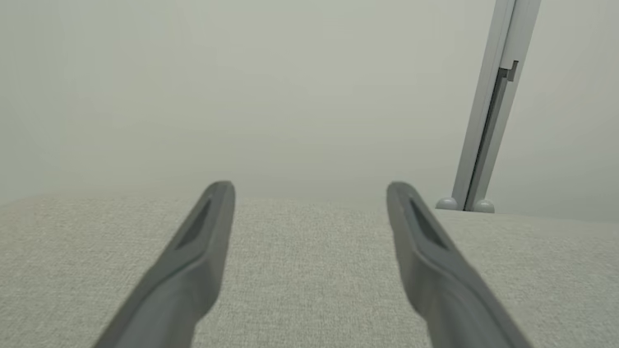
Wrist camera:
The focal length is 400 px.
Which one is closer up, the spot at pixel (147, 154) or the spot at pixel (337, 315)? the spot at pixel (337, 315)
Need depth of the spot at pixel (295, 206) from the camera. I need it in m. approximately 0.455 m
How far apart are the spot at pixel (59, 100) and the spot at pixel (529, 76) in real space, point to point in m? approximately 0.838 m
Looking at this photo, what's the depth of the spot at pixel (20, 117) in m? approximately 0.770 m
